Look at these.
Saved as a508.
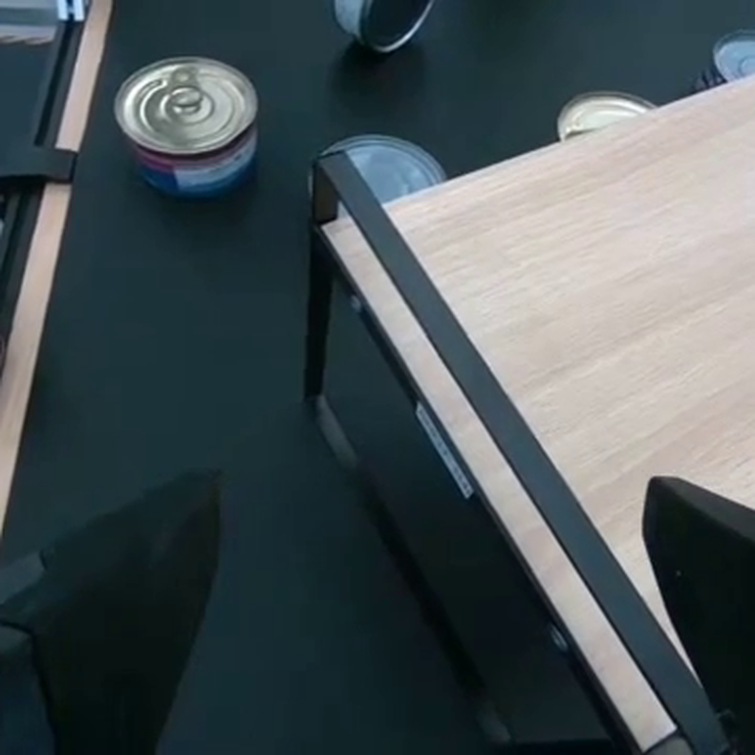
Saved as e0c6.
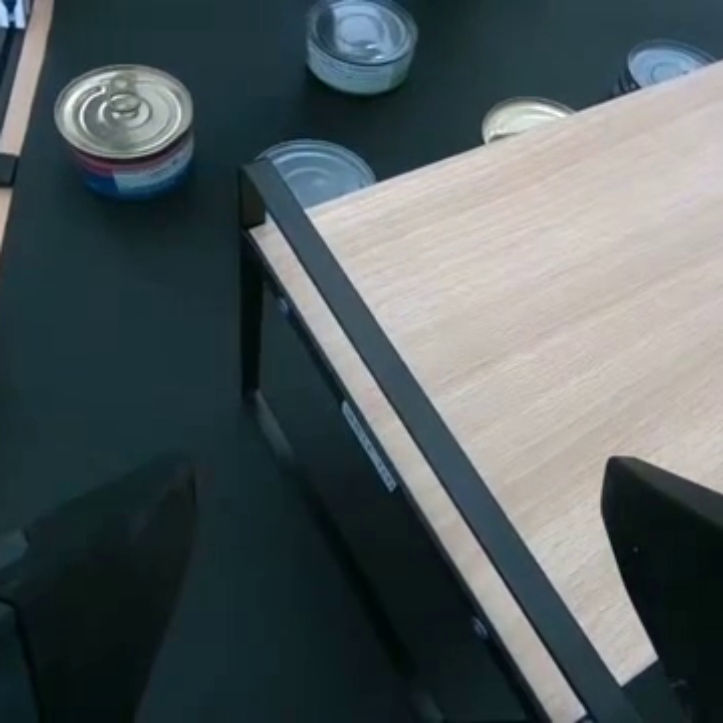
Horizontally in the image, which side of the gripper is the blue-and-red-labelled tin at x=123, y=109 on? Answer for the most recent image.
Left.

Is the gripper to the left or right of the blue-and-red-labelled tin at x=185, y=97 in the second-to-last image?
Right.

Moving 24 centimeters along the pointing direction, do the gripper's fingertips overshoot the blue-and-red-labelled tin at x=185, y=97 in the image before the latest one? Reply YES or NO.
NO.

